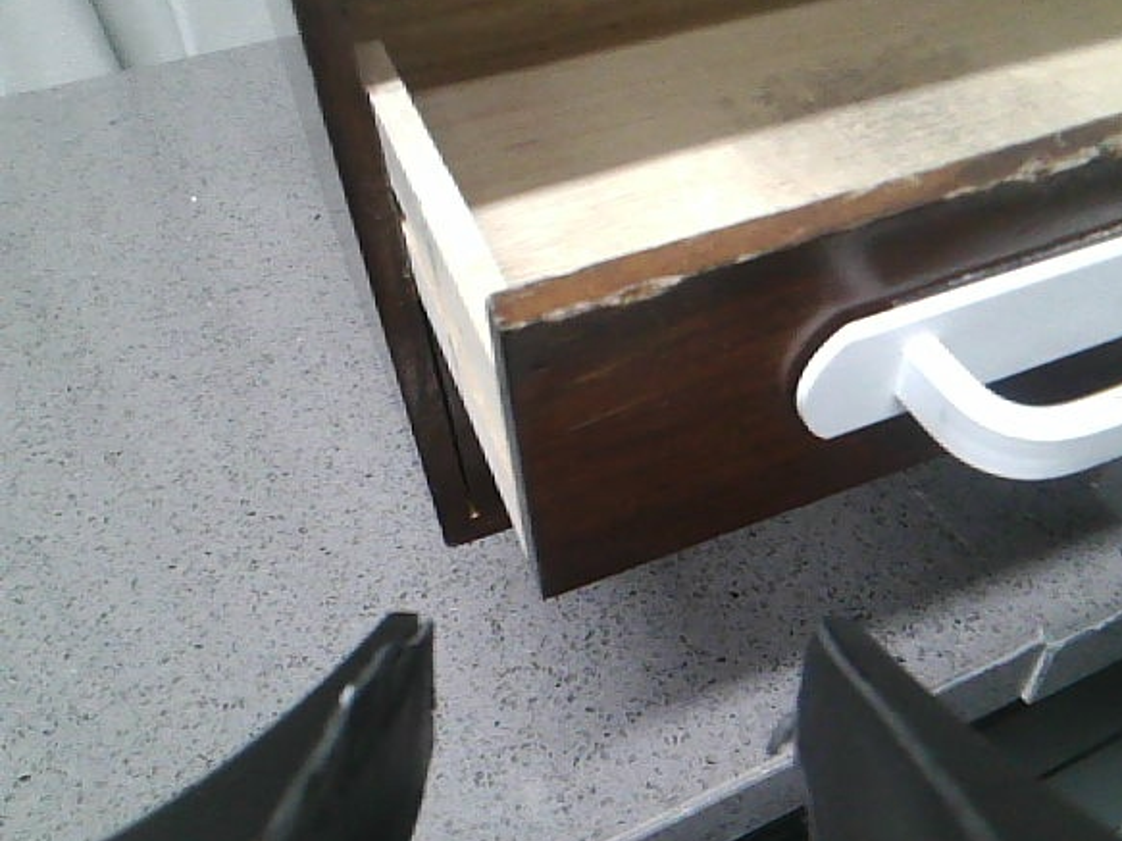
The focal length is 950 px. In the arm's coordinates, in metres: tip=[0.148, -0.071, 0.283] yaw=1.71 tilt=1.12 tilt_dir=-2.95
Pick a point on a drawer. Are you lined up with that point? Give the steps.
Drawer: pixel (655, 410)
Where the gripper would land, going straight down: below the image
Error right in the image ≈ 0.005 m
Error up in the image ≈ 0.067 m
Image right, in the arm's axes = (cos(yaw), sin(yaw)) = (cos(1.71), sin(1.71)) = (-0.139, 0.990)
Image up, in the arm's axes = (-sin(yaw), cos(yaw)) = (-0.990, -0.139)
Move = error right · image right + error up · image up = 0.005 · (-0.139, 0.990) + 0.067 · (-0.990, -0.139) = (-0.067, -0.004) m
Target = tip + move = (0.148, -0.071) + (-0.067, -0.004) = (0.081, -0.075) m
Distance to move = √((-0.067)² + (-0.004)²) = 0.067 m
Lined up (within 0.02 m)? 0.067 ≥ 0.02, so no
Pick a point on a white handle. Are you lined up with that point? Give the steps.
White handle: pixel (1019, 355)
Where the gripper would land, going straight down: below the image
Error right in the image ≈ 0.081 m
Error up in the image ≈ 0.092 m
Image right, in the arm's axes = (cos(yaw), sin(yaw)) = (cos(1.71), sin(1.71)) = (-0.139, 0.990)
Image up, in the arm's axes = (-sin(yaw), cos(yaw)) = (-0.990, -0.139)
Move = error right · image right + error up · image up = 0.081 · (-0.139, 0.990) + 0.092 · (-0.990, -0.139) = (-0.102, 0.067) m
Target = tip + move = (0.148, -0.071) + (-0.102, 0.067) = (0.046, -0.004) m
Distance to move = √((-0.102)² + 0.067²) = 0.122 m
Lined up (within 0.02 m)? 0.122 ≥ 0.02, so no
